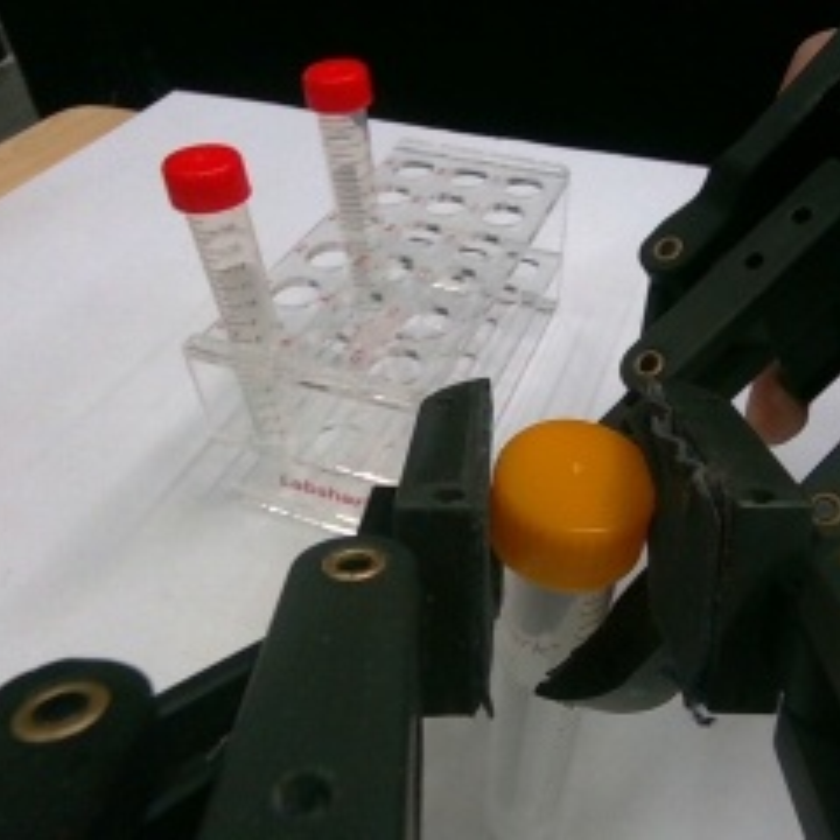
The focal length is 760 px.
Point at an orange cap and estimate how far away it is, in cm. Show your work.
Position in the image: (572, 481)
Endpoints: (572, 421), (572, 589)
Apparent size = 589 - 421 = 168 px
Actual size ≈ 2.0 cm
Depth = focal length × actual size / apparent size = 760 × 2.0 / 168 = 9.0 cm
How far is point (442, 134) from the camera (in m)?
0.50
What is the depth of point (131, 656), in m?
0.23
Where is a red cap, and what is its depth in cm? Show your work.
Position in the image: (204, 176)
Endpoints: (169, 187), (244, 168)
Apparent size = √((244 - 169)² + (187 - 168)²) = 77 px
Actual size ≈ 1.9 cm
Depth = focal length × actual size / apparent size = 760 × 1.9 / 77 = 18.8 cm
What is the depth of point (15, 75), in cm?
212.7
